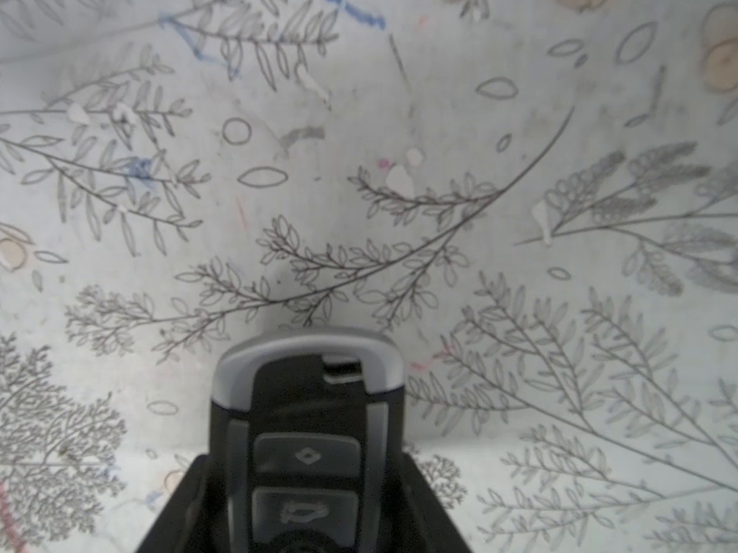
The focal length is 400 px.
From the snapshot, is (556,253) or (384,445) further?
(556,253)

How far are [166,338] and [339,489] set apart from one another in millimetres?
54

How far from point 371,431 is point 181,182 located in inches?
2.58

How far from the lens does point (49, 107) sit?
7.7cm

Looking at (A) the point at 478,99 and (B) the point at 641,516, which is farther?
(B) the point at 641,516

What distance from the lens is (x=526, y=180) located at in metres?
0.101

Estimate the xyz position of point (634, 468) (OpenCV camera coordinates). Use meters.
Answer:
(0.072, 0.049, 0.130)

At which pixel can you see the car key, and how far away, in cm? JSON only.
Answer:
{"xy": [304, 434], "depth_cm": 7.9}

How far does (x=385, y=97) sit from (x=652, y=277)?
7.9 cm

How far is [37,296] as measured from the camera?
3.46 inches

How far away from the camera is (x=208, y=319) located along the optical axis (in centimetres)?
9.7

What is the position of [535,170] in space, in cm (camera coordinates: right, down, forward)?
(3.8, -2.4, 10.1)

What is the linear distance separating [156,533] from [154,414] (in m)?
0.042

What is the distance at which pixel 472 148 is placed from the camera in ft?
0.317

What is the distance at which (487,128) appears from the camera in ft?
0.314

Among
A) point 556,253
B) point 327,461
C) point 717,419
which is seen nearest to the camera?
point 327,461

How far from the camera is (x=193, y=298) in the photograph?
0.311ft

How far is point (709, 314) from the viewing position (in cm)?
11.9
